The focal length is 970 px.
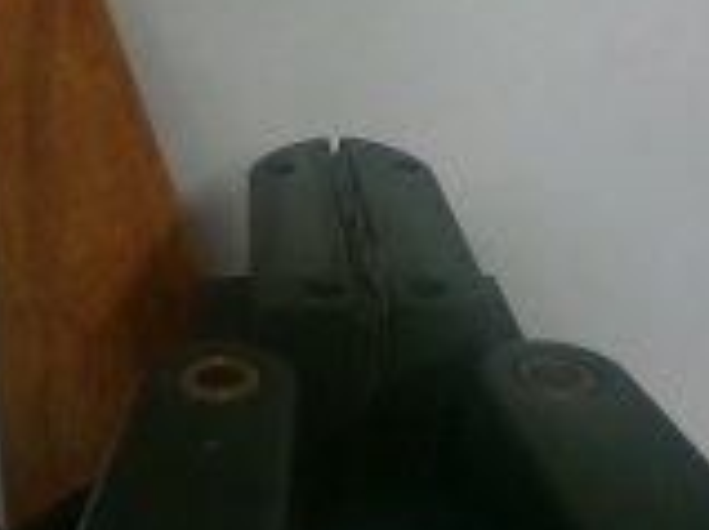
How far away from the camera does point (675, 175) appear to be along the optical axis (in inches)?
5.10

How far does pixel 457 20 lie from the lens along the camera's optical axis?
0.129 metres

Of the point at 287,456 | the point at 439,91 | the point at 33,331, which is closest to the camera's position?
the point at 287,456

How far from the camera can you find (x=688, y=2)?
134mm

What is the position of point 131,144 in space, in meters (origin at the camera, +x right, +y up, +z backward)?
(-0.022, 0.012, -0.091)

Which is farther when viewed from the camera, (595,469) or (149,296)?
(149,296)

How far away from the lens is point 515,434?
68mm

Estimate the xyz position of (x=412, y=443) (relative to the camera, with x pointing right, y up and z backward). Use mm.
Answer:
(4, -14, -80)

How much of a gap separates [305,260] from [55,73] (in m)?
0.032

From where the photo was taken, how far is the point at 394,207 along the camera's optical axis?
0.091 meters

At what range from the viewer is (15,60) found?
0.297ft

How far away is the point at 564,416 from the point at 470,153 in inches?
2.44

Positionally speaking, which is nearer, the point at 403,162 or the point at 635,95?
the point at 403,162

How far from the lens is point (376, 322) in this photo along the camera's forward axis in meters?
0.078

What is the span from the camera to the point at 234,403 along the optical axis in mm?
69

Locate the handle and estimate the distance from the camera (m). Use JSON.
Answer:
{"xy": [55, 211], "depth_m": 0.088}

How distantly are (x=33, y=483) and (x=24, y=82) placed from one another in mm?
38
